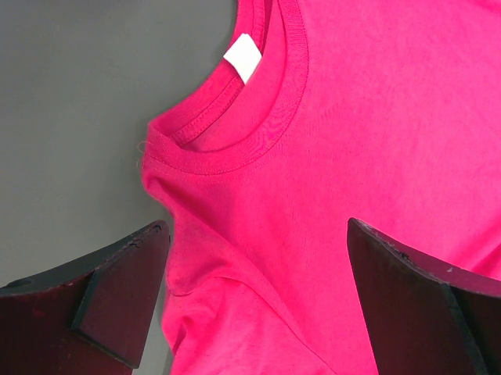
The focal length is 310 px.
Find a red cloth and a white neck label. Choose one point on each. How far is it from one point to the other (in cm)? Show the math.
Red cloth: at (364, 117), depth ≈ 26.8 cm
White neck label: at (243, 55), depth ≈ 23.4 cm
Offset across the image ≈ 11.3 cm
Depth offset = 26.8 - 23.4 = 3.4 cm
Straight-line distance = sqrt(offset across the image^2 + depth offset^2) = sqrt(11.3^2 + 3.4^2) = 11.8 cm
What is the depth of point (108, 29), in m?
0.22
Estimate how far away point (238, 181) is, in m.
0.23
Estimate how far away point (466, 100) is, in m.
0.30
